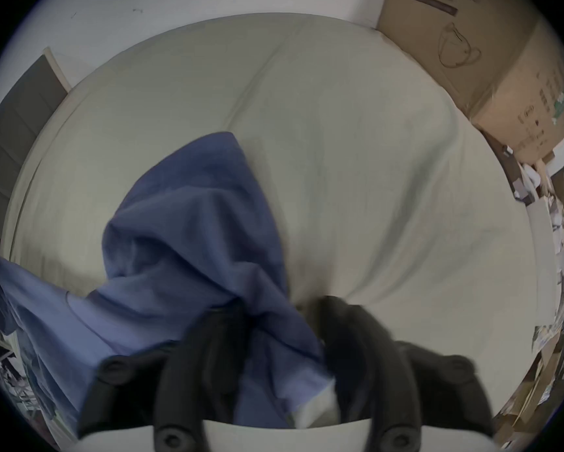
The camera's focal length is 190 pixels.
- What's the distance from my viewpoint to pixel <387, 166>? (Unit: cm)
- Looking through the camera, pixel <387, 166> is about 12.8 centimetres away.
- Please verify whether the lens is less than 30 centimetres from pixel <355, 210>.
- yep
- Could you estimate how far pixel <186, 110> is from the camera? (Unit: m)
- Pixel <186, 110> lies at roughly 0.142 metres from the camera.
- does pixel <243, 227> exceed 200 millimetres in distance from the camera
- nope
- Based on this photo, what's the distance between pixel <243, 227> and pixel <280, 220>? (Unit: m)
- As the crow flies, pixel <243, 227> to pixel <280, 220> is 0.023 metres.
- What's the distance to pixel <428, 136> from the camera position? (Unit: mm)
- From the lens, pixel <428, 136> is about 146 millimetres away.
